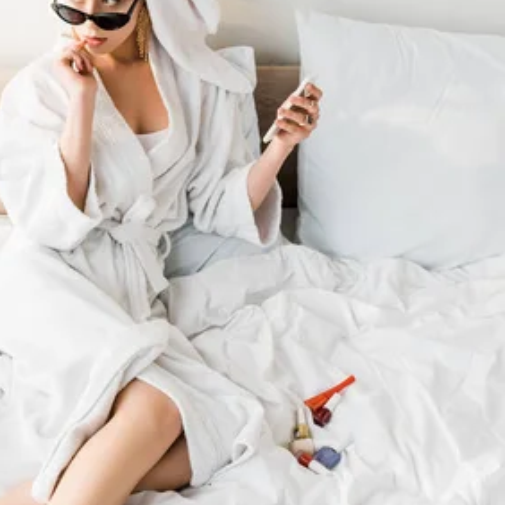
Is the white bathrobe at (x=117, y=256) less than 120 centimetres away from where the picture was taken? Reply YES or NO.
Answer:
NO
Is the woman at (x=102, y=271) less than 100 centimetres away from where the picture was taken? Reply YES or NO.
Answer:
NO
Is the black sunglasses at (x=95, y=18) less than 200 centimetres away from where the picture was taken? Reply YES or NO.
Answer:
NO
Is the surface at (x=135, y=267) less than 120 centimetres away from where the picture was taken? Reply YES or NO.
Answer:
NO
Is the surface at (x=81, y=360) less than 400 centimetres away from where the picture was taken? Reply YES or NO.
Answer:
YES
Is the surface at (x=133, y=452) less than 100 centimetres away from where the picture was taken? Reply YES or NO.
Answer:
NO
